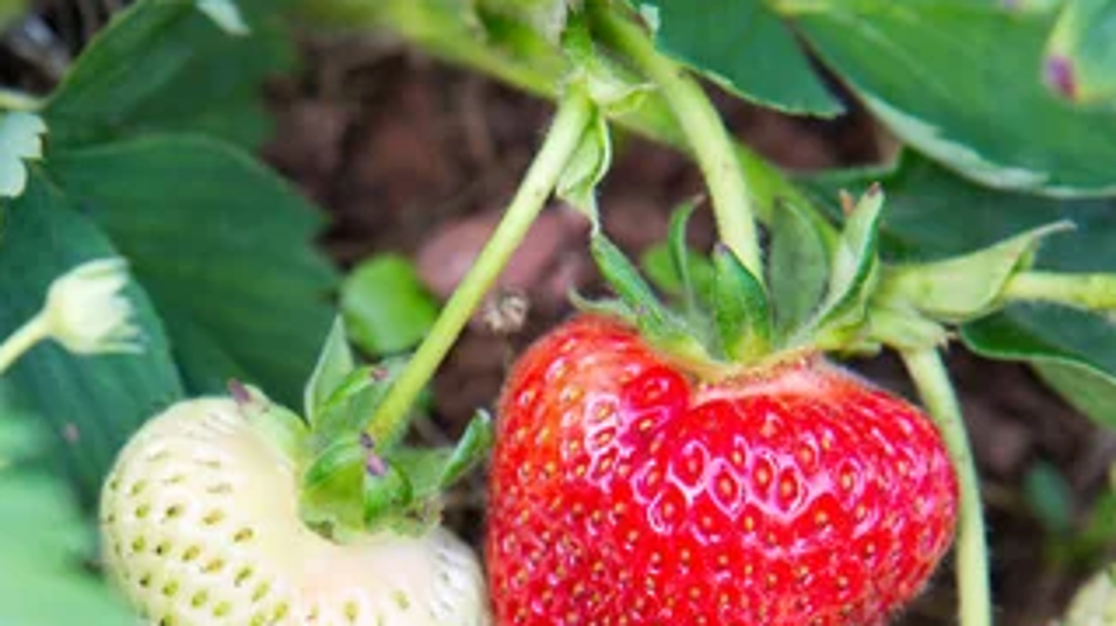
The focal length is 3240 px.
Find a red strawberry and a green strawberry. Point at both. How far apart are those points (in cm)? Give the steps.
Red strawberry: pixel (701, 540), depth ~ 27.0 cm
Green strawberry: pixel (281, 585), depth ~ 27.0 cm
Gap across the image ~ 3.5 cm
Depth gap = 27.0 - 27.0 = 0.0 cm
Straight-line distance = sqrt(gap across the image**2 + depth gap**2) = sqrt(3.5**2 + 0.0**2) = 3.5 cm
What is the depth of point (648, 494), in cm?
27.0
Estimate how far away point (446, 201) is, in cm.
34.9
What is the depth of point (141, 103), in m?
0.322
